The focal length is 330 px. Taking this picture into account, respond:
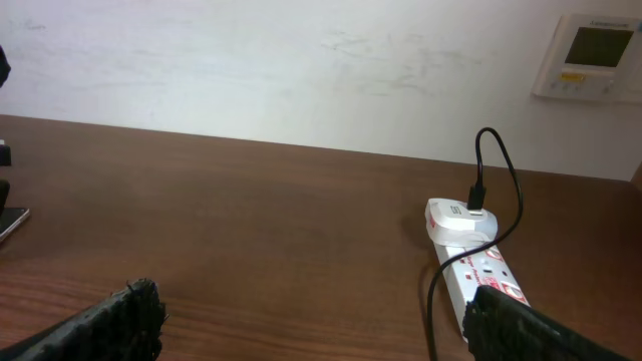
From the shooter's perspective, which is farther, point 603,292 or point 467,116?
point 467,116

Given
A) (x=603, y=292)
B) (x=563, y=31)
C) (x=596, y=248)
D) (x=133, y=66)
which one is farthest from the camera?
(x=133, y=66)

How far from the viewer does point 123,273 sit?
0.319 meters

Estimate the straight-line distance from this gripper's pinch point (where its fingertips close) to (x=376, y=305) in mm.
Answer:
237

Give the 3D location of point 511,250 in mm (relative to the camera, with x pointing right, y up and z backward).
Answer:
(239, -88, -401)

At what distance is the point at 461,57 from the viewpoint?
1.738 ft

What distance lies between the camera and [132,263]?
13.06 inches

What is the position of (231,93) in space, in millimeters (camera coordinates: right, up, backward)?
(-159, 157, -594)

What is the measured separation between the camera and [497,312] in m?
0.082

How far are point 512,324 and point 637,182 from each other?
2.436 ft

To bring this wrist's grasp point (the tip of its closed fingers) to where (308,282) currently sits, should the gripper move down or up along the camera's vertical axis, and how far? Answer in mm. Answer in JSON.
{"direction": "down", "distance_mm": 69}

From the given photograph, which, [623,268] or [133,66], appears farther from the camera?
[133,66]

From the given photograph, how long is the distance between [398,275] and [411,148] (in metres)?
0.325

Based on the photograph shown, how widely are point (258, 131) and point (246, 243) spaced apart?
303 mm

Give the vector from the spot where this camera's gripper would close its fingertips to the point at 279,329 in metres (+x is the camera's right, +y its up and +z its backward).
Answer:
(-0.033, -0.094, -0.183)

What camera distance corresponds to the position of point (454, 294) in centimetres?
31.0

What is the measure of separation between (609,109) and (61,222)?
0.830 metres

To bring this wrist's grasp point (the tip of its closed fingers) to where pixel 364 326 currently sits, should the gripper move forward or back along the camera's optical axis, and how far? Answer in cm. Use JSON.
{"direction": "forward", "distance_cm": 19.3}

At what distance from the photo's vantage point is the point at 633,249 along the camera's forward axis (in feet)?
1.391

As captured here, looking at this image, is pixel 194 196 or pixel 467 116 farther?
pixel 467 116

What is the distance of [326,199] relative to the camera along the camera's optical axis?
1.540 feet

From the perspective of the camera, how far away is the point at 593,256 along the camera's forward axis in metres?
0.404

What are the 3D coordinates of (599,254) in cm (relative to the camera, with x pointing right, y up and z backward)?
(35.7, -9.5, -40.9)

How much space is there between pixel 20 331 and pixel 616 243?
0.662 m

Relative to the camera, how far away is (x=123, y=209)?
411 millimetres

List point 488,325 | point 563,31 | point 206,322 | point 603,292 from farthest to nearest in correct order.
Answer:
point 563,31
point 603,292
point 206,322
point 488,325

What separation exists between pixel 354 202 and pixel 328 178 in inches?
2.88
